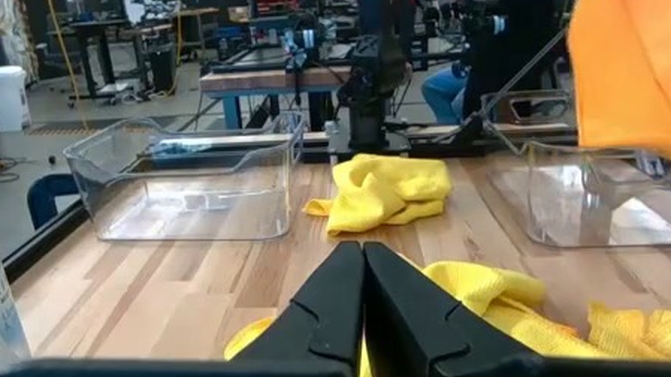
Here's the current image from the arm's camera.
> Could you check which is nearer to the camera, point <162, 298> or point <90, 66>?
A: point <90, 66> B: point <162, 298>
B
> Depth estimate for point <565, 295>, please.
A: 0.409m B: 0.604m C: 0.277m D: 0.188m
A
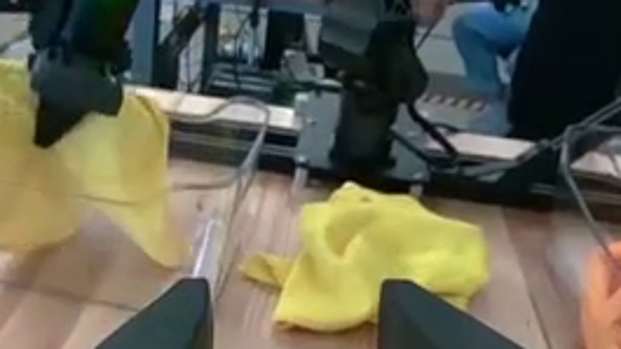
> Could you check which is nearer to the camera, point <460, 162> or point <155, 211>?
A: point <155, 211> B: point <460, 162>
A
> Depth estimate for point <357, 43>, please.
A: 0.664m B: 0.429m
A
